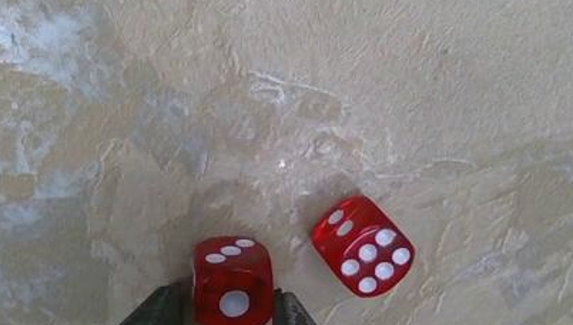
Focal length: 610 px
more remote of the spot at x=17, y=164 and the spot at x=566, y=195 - The spot at x=566, y=195.
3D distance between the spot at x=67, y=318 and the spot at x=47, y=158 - 4.0cm.
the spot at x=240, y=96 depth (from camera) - 13.8cm.
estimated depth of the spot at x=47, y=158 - 13.3cm.
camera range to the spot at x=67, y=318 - 14.5cm.
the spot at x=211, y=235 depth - 14.6cm.
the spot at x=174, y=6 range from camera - 13.0cm.
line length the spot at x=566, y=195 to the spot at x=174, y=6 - 11.2cm.
